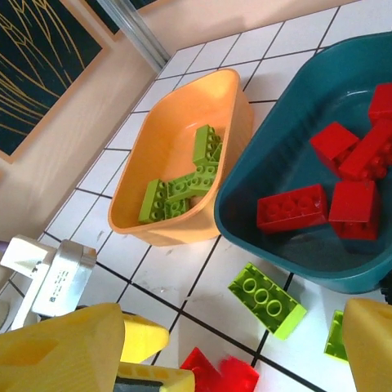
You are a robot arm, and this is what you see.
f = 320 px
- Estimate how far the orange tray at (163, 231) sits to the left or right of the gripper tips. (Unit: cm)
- Left 6.6cm.
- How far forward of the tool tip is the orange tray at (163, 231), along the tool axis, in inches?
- 8.6in.
